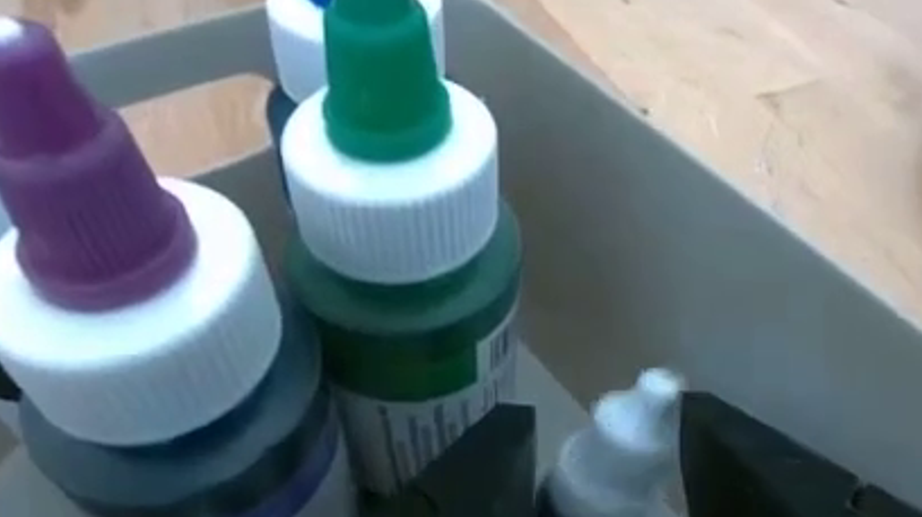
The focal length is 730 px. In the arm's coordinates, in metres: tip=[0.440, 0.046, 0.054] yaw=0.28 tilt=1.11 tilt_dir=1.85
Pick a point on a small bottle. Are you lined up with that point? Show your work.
Small bottle: pixel (609, 477)
Going straight down, the gripper lands at: (610, 419)
Offset right in the image ~ -0.001 m
Offset up in the image ~ -0.009 m
Image right, in the arm's axes = (cos(yaw), sin(yaw)) = (cos(0.28), sin(0.28)) = (0.961, 0.276)
Image up, in the arm's axes = (-sin(yaw), cos(yaw)) = (-0.276, 0.961)
Move = offset right * image right + offset up * image up = -0.001 * (0.961, 0.276) + (-0.009) * (-0.276, 0.961) = (0.002, -0.009) m
Goal = tip + move = (0.440, 0.046) + (0.002, -0.009) = (0.442, 0.037) m
Distance to move = sqrt(0.002**2 + (-0.009)**2) = 0.009 m
Lined up (within 0.02 m)? 0.009 < 0.02, so yes
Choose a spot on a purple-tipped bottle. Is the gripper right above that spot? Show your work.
Purple-tipped bottle: pixel (107, 314)
Going straight down, the gripper lands at: (610, 419)
Offset right in the image ~ -0.056 m
Offset up in the image ~ -0.012 m (measured parallel to the ground, though from here the point appears above the landing spot)
Image right, in the arm's axes = (cos(yaw), sin(yaw)) = (cos(0.28), sin(0.28)) = (0.961, 0.276)
Image up, in the arm's axes = (-sin(yaw), cos(yaw)) = (-0.276, 0.961)
Move = offset right * image right + offset up * image up = -0.056 * (0.961, 0.276) + (-0.012) * (-0.276, 0.961) = (-0.051, -0.027) m
Goal = tip + move = (0.440, 0.046) + (-0.051, -0.027) = (0.389, 0.019) m
Distance to move = sqrt((-0.051)**2 + (-0.027)**2) = 0.058 m
Lined up (within 0.02 m)? 0.058 >= 0.02, so no
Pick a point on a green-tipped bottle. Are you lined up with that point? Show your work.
Green-tipped bottle: pixel (389, 224)
Going straight down, the gripper lands at: (610, 419)
Offset right in the image ~ -0.029 m
Offset up in the image ~ 0.004 m
Image right, in the arm's axes = (cos(yaw), sin(yaw)) = (cos(0.28), sin(0.28)) = (0.961, 0.276)
Image up, in the arm's axes = (-sin(yaw), cos(yaw)) = (-0.276, 0.961)
Move = offset right * image right + offset up * image up = -0.029 * (0.961, 0.276) + 0.004 * (-0.276, 0.961) = (-0.029, -0.004) m
Goal = tip + move = (0.440, 0.046) + (-0.029, -0.004) = (0.411, 0.042) m
Distance to move = sqrt((-0.029)**2 + (-0.004)**2) = 0.029 m
Lined up (within 0.02 m)? 0.029 >= 0.02, so no
